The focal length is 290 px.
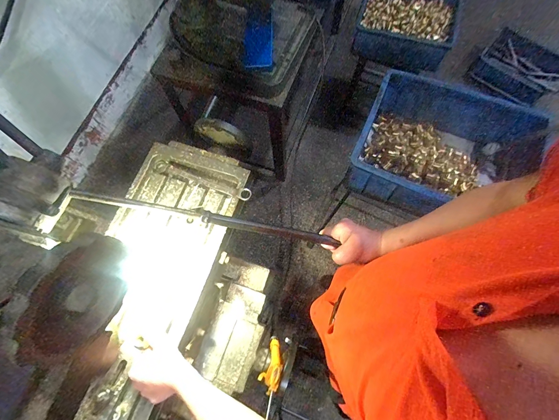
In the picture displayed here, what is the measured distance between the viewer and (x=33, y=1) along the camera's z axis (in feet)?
3.562

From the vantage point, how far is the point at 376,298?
33.5 cm

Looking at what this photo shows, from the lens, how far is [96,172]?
161.5 cm

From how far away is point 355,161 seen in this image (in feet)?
2.153

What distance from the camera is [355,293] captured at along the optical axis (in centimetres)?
39.9

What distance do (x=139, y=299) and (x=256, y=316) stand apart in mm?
270

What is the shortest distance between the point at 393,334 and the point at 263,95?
886 mm

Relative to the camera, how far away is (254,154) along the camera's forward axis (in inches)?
58.10

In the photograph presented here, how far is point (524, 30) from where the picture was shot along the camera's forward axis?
4.442 feet

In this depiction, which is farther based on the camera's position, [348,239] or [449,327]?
[348,239]

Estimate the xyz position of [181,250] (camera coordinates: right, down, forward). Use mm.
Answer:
(-208, 86, 611)

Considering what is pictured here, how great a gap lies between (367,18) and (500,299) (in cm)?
141.4

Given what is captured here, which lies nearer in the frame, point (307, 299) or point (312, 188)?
point (307, 299)

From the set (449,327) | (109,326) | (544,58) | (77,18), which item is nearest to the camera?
(449,327)

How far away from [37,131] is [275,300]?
1316 millimetres

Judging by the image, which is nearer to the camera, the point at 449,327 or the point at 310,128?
the point at 449,327

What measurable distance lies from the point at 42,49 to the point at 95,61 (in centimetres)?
24.4

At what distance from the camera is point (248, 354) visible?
66.8 centimetres

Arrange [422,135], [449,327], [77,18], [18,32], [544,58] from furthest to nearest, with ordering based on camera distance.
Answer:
[544,58] → [77,18] → [18,32] → [422,135] → [449,327]

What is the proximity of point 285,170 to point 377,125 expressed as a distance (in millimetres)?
721

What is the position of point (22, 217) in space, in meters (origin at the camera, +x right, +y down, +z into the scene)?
(-0.256, 0.007, 0.286)

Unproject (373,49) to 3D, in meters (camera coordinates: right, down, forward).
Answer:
(0.451, -0.768, 1.373)

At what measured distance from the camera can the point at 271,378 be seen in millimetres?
606
